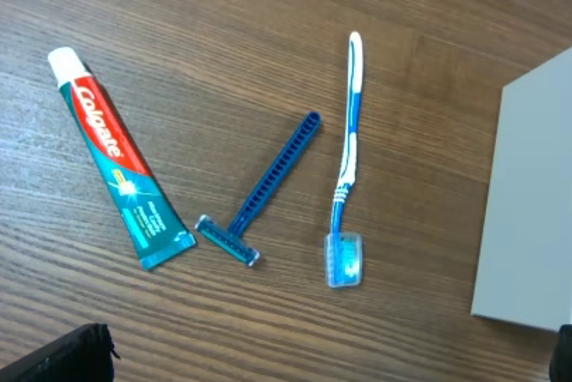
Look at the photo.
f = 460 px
Input: Do we move right or left to line up with the blue razor at x=226, y=238?
Output: left
Input: Do we move right or left to line up with the toothpaste tube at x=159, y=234?
Output: left
Input: In which direction and by how much should the end effector translate sideways to align with the toothbrush at x=341, y=241 in centimetres?
Output: right: 0.5 centimetres
Input: What depth does the camera see the toothpaste tube at in centimetres?
Output: 28.5 centimetres
Input: how much further forward from the jaw tips to the toothbrush at x=341, y=241
[centimetres]
Output: 19.5 centimetres
